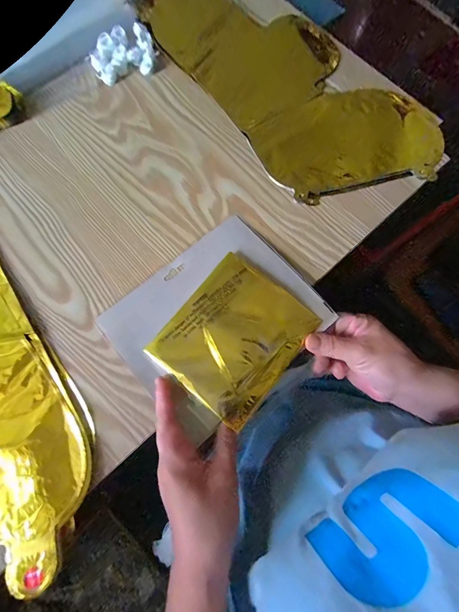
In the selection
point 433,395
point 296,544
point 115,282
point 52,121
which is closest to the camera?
point 296,544

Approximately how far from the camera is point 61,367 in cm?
30.2

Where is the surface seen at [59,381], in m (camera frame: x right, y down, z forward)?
(-0.167, 0.075, 0.298)

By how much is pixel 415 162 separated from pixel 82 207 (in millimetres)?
411

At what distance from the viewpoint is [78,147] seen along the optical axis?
37.5 centimetres

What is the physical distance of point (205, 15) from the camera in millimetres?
421

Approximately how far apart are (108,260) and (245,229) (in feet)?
0.515

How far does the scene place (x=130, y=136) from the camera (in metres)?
0.379

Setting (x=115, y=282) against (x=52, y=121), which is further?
(x=52, y=121)

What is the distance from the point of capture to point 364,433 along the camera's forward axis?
30.9 centimetres

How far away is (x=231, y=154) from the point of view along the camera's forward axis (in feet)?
1.232

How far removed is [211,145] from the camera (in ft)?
1.246

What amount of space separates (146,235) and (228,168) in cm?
13.1

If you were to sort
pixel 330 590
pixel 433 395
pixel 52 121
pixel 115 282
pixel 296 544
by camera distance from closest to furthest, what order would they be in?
pixel 330 590 < pixel 296 544 < pixel 433 395 < pixel 115 282 < pixel 52 121

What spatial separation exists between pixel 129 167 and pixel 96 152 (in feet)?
0.156

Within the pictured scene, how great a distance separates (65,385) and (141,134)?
12.13 inches

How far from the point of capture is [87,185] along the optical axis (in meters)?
0.359

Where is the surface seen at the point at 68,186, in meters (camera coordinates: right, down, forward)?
(-0.190, -0.141, 0.358)

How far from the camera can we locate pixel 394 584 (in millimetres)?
151

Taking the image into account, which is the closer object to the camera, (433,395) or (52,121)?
(433,395)

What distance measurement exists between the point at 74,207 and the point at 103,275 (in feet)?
0.306

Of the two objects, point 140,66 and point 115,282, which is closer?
point 115,282

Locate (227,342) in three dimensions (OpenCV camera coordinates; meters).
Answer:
(-0.001, 0.036, 0.297)
